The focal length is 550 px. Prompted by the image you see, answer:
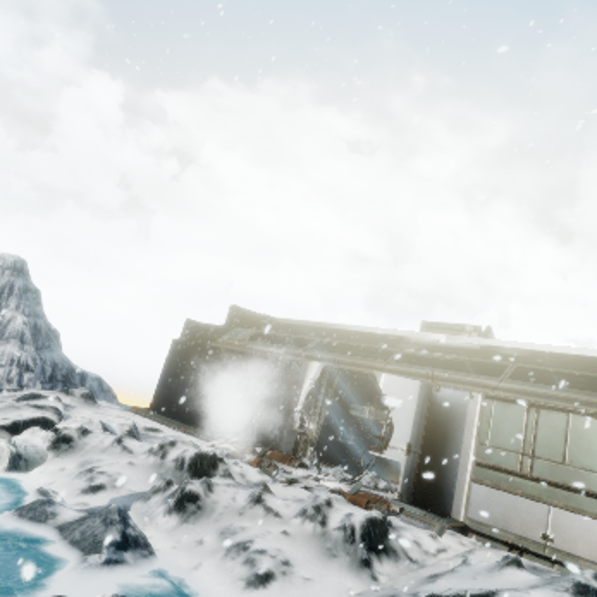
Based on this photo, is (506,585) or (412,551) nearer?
(506,585)

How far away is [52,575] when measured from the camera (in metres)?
9.04

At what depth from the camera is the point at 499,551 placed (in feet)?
37.1

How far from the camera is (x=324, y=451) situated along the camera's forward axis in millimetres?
24487

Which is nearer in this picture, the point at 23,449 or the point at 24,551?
the point at 24,551

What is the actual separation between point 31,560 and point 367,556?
517 centimetres

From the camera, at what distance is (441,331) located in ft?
68.4

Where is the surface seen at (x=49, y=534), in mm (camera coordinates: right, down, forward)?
(-3867, 3691, 10429)

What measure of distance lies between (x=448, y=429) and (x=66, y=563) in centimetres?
787

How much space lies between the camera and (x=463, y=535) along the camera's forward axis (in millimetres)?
12109

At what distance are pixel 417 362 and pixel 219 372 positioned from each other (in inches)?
282

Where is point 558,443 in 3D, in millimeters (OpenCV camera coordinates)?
(5317, 2902, 11012)

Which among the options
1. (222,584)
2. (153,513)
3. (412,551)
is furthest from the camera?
(153,513)

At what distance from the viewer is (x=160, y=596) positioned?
29.9 ft

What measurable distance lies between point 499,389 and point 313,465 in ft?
18.6

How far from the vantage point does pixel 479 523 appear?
1190cm

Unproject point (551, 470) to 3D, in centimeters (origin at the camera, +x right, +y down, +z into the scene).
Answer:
(513, 341, 1100)

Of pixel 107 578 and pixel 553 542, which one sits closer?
pixel 107 578

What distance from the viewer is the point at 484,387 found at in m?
13.0

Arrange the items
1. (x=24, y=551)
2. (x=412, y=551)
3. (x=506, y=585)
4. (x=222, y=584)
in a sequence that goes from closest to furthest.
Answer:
(x=506, y=585)
(x=222, y=584)
(x=24, y=551)
(x=412, y=551)

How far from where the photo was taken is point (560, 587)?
317 inches

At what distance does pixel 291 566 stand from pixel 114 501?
4.44 metres

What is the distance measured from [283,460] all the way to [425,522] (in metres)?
4.85
